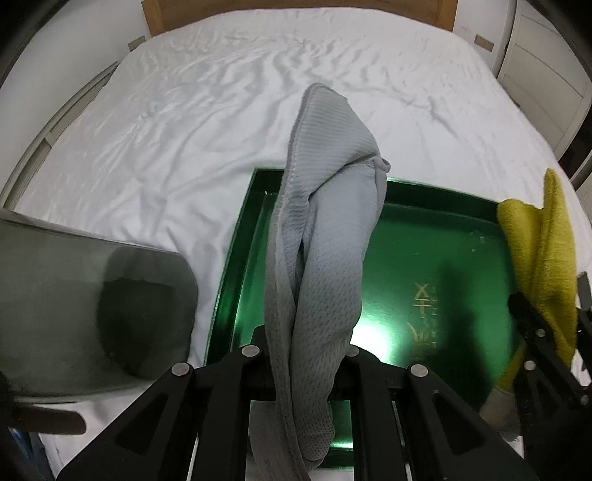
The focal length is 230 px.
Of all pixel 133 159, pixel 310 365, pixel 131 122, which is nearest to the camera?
pixel 310 365

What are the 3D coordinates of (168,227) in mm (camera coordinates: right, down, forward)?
(-117, -22, 187)

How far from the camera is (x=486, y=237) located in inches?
6.52

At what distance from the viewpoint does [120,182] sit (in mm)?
221

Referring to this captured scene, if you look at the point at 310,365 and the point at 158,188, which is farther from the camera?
the point at 158,188

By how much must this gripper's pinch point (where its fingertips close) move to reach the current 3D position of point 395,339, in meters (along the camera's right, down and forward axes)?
(0.070, 0.027, 0.010)

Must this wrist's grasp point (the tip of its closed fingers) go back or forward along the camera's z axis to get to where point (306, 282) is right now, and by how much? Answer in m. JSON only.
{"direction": "back", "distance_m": 0.058}

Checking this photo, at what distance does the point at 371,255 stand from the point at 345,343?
108mm

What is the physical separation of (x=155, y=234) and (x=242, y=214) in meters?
0.094

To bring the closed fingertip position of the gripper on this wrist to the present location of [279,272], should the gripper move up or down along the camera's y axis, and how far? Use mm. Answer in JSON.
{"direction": "up", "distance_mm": 28}

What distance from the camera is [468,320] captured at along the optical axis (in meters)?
0.139

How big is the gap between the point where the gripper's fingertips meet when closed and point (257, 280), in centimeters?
4.6

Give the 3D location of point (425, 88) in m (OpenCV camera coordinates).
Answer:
(0.232, -0.292, 0.282)

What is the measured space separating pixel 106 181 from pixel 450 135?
1.570 feet

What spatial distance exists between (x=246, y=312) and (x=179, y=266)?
61 mm

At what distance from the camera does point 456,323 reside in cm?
14.0

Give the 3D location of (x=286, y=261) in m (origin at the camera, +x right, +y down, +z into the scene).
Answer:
(-0.003, 0.004, 0.076)

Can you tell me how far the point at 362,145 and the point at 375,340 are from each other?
12.2 cm

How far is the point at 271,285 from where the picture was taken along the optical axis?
0.071 metres

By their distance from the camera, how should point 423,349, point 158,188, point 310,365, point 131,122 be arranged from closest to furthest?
point 310,365 → point 423,349 → point 158,188 → point 131,122

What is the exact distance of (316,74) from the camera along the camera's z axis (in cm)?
30.1

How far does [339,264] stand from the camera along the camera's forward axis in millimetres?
73

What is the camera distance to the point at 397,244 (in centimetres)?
16.9

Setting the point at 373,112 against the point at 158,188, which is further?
the point at 373,112

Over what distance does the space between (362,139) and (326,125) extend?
2.1 cm

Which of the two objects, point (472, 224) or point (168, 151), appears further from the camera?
point (168, 151)

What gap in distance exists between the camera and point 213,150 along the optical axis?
22.5 centimetres
